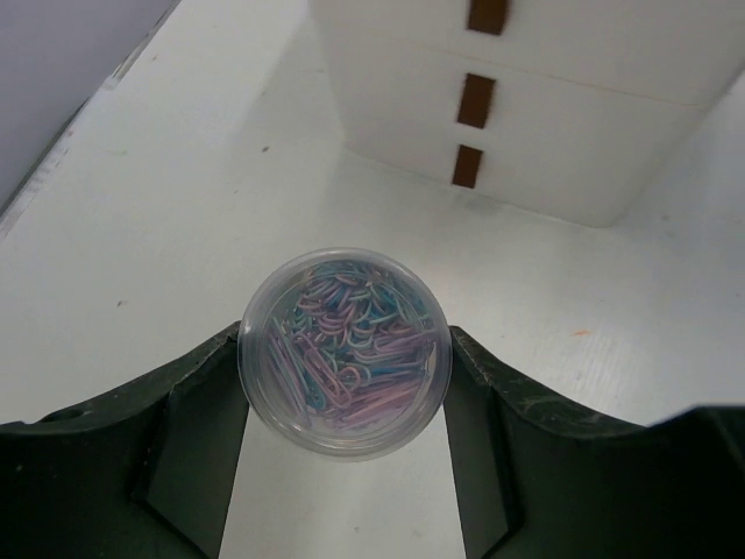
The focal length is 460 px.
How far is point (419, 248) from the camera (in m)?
0.41
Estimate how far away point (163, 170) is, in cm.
47.7
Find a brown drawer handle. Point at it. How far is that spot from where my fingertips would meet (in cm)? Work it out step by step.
Where the fingertips would meet: at (347, 335), depth ≈ 14.9 cm
Brown drawer handle: at (487, 18), depth ≈ 24.8 cm
Forward = object depth - fingertip depth = 24.8 - 14.9 = 9.9 cm
Right of the fingertips ≈ 7.3 cm
Down from the fingertips ≈ -16.2 cm
Distance = √(forward² + right² + down²) = √(9.9² + 7.3² + (-16.2)²) = 20.3 cm
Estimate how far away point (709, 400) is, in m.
0.34
